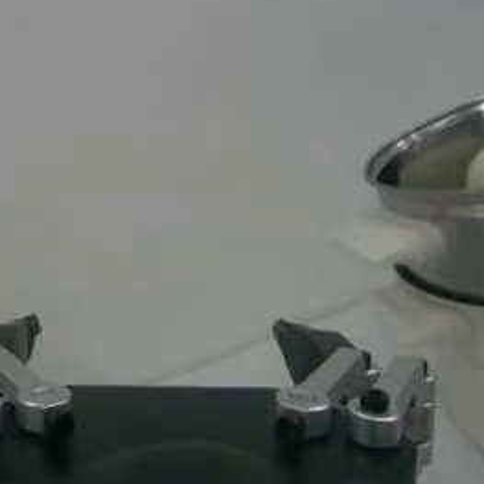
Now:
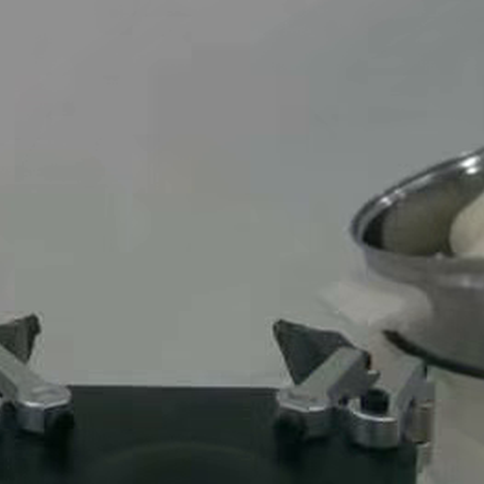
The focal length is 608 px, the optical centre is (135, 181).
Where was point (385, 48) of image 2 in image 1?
out of view
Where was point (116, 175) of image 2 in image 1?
[132, 131]
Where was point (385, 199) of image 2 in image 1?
[401, 143]
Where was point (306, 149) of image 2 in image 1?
[322, 101]
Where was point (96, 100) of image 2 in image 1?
[111, 56]
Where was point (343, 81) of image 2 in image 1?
[359, 31]
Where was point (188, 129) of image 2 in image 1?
[203, 83]
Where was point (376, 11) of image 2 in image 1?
out of view
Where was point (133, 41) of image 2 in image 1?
out of view
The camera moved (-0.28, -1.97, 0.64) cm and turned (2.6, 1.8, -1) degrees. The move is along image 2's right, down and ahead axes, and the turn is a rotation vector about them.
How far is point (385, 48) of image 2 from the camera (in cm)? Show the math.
In image 1: out of view, so can't triangulate
Estimated depth ≈ 69.5 cm
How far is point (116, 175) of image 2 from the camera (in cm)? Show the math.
In image 1: (132, 131)
Lens distortion: small
With the camera's turn undone = (132, 131) rotated by (-2.6, -1.8, 1) degrees = (114, 158)
Shift in y = 158 − 175 = -17 px
Pixels from centre = 158 − 181 = -23 px
Depth = (focal length × move down − pixels from centre × move ahead) ÷ shift = (608 × (-1.97) − (-23) × 0.64) ÷ (-17) = (-1197.76 − (-14.72)) ÷ (-17) = -1183.04 ÷ (-17) = 69.6 cm
